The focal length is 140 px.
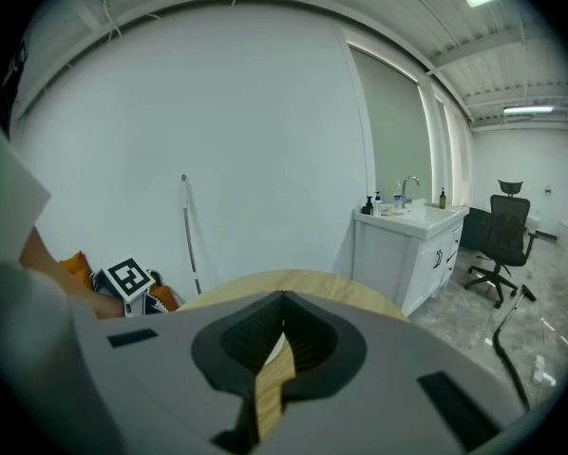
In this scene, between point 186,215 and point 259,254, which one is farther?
point 259,254

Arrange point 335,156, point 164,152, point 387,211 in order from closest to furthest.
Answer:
point 164,152 → point 335,156 → point 387,211

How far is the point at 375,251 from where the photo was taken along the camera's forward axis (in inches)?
30.36

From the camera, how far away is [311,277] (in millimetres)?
442

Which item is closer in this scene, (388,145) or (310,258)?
(310,258)

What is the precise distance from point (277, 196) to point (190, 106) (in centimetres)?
71.1

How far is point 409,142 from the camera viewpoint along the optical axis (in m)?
1.073

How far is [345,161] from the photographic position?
81.5 centimetres

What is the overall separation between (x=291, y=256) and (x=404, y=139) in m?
1.591

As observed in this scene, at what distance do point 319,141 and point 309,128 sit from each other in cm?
9.4

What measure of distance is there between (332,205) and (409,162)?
1.157 metres

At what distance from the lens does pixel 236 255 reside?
0.792m

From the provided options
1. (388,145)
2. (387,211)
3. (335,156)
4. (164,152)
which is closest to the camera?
(164,152)

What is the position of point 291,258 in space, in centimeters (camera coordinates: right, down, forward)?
(4.3, 19.2, 86.7)

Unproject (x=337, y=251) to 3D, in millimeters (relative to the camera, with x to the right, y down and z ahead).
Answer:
(364, 163, 935)

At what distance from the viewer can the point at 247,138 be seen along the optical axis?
671 millimetres

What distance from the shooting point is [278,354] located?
20.9 cm

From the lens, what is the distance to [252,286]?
1.429 feet

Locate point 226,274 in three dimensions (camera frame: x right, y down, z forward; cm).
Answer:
(-34.0, 28.2, 80.3)

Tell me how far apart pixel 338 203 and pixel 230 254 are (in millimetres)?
717

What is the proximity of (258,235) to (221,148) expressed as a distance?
1.653ft

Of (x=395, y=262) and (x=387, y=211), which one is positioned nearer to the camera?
(x=395, y=262)

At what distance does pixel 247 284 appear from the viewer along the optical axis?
45.0cm
